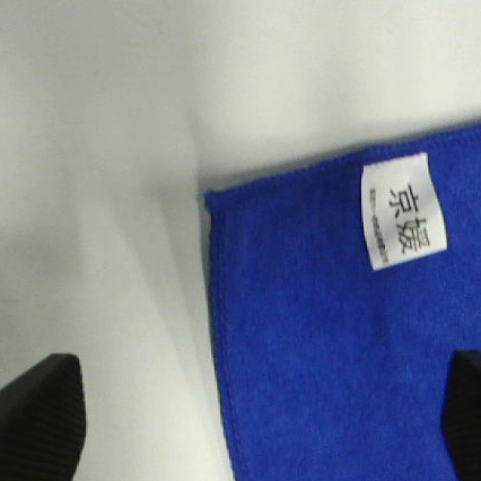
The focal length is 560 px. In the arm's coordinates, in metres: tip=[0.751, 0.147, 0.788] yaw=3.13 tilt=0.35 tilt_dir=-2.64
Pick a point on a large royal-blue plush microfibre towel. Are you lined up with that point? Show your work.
Large royal-blue plush microfibre towel: at (332, 349)
Spot straight below the gripper: (202, 310)
Error right in the picture ≈ 0.044 m
Error up in the picture ≈ -0.017 m
Picture right, in the arm's axes = (cos(yaw), sin(yaw)) = (cos(3.13), sin(3.13)) = (-1.000, 0.012)
Picture up, in the arm's axes = (-sin(yaw), cos(yaw)) = (-0.012, -1.000)
Move = error right × picture right + error up × picture up = 0.044 × (-1.000, 0.012) + (-0.017) × (-0.012, -1.000) = (-0.044, 0.018) m
New position = tip + move = (0.751, 0.147) + (-0.044, 0.018) = (0.707, 0.165) m
Distance to move = √((-0.044)² + 0.018²) = 0.048 m
Lined up (within 0.02 m)? 0.048 ≥ 0.02, so no
